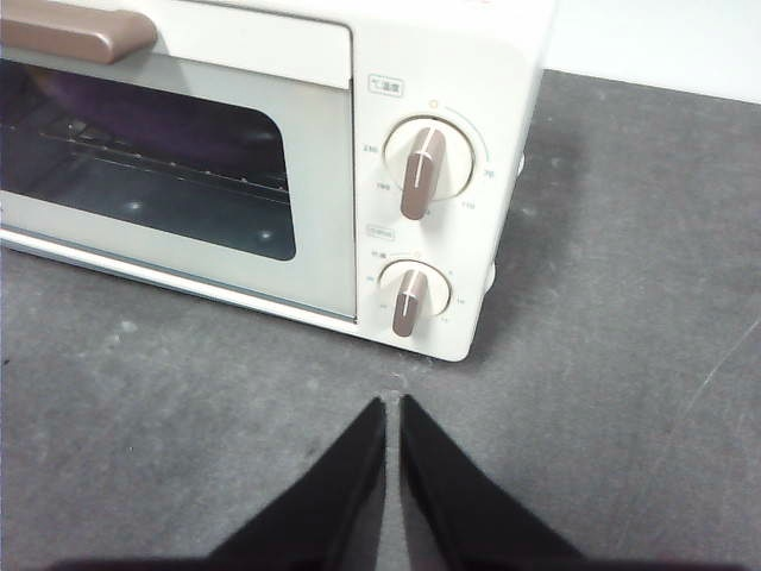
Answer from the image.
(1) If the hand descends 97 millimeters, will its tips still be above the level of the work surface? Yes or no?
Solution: Yes
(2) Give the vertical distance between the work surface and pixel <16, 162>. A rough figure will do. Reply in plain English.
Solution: Its height is 91 millimeters.
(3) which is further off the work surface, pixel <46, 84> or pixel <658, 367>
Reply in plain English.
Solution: It's pixel <46, 84>.
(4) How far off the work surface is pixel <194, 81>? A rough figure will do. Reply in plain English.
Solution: Its height is 164 millimeters.
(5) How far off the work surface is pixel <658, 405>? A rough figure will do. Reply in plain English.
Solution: It's 0 millimeters up.
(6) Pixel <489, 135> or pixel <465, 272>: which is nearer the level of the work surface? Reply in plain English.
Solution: It's pixel <465, 272>.
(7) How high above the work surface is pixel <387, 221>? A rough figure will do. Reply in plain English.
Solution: Its height is 117 millimeters.
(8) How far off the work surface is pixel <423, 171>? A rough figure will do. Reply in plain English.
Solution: Its height is 159 millimeters.
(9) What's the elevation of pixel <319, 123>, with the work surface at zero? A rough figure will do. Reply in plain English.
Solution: It's 157 millimeters up.
